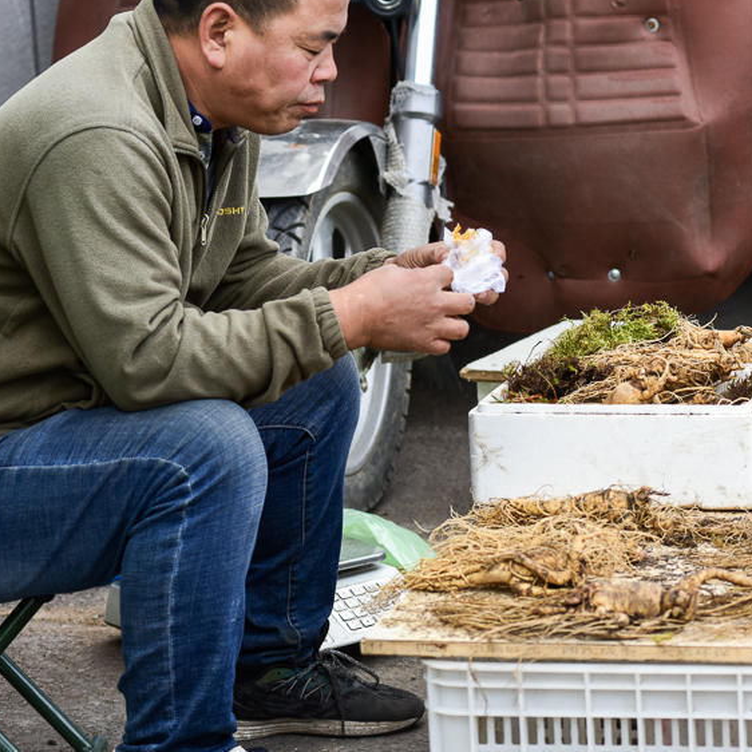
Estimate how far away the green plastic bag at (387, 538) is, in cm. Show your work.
Endpoints: (344, 510), (430, 556)
Real span ≈ 21.1 cm
Span in pixels = √((430 - 344)² + (556 - 510)²) = 98 px
Focal length ≈ 1680 px
Depth = focal length × real span / span in pixels = 1680 × 21.1 / 98 = 361.7 cm
